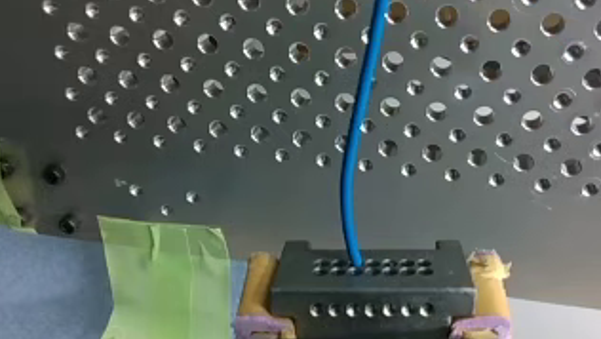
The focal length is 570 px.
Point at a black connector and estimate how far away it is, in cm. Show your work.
Position in the image: (371, 294)
Edge pixels: (271, 289), (472, 289)
Size in pixels = 472 − 271 = 201 px
True size ≈ 4.2 cm
Distance from the camera = focal length × true size ÷ size in pixels = 570 × 4.2 ÷ 201 = 11.9 cm
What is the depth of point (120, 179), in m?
0.291
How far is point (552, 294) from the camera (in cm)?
28.5
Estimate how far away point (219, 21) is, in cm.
23.9
